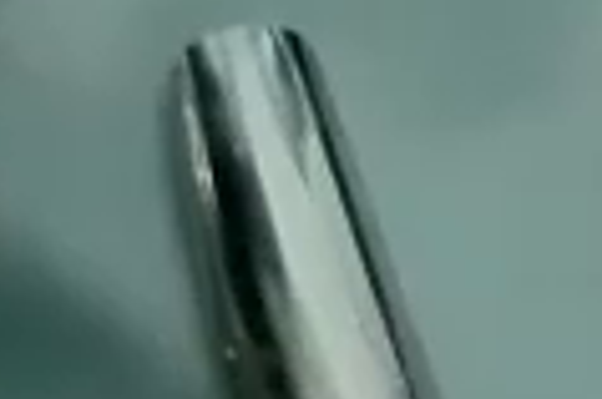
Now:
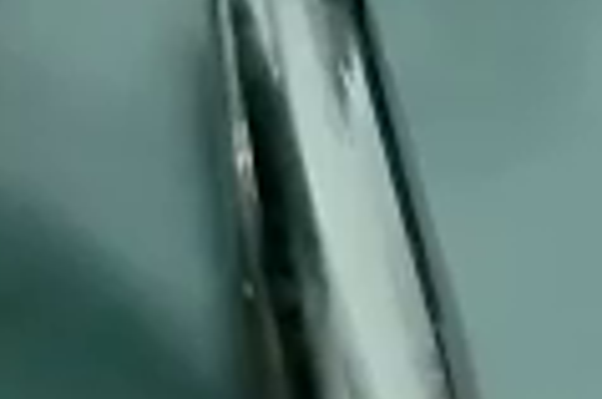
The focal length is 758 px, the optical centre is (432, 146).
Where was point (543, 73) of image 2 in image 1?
out of view
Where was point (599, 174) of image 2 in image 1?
out of view
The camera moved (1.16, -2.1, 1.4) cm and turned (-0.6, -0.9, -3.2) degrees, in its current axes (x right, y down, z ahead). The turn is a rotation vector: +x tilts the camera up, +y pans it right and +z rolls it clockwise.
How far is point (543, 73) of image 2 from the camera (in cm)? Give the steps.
In image 1: out of view, so can't triangulate
Depth by eye: about 17.9 cm
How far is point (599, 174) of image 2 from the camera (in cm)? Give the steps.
In image 1: out of view, so can't triangulate
Depth by eye: about 16.4 cm
